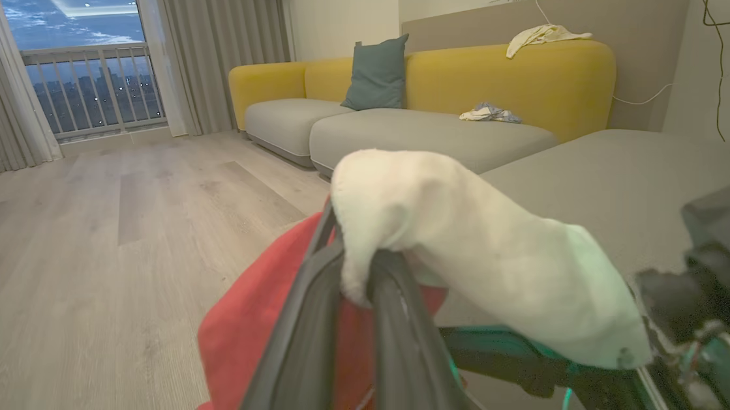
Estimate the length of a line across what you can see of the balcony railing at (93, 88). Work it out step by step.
Actual size ≈ 85.2 cm
Edges: (88, 46), (100, 133)
Size in pixels = √((100 − 88)² + (133 − 46)²) = 88 px
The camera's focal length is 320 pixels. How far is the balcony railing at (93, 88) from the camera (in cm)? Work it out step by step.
Depth = focal length × actual size ÷ size in pixels = 320 × 85.2 ÷ 88 = 309.8 cm
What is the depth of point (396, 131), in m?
1.331
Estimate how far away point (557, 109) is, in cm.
132.1
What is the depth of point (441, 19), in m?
1.980
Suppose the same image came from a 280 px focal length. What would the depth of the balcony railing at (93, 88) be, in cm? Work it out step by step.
Depth = focal length × actual size ÷ size in pixels = 280 × 85.2 ÷ 88 = 271.1 cm
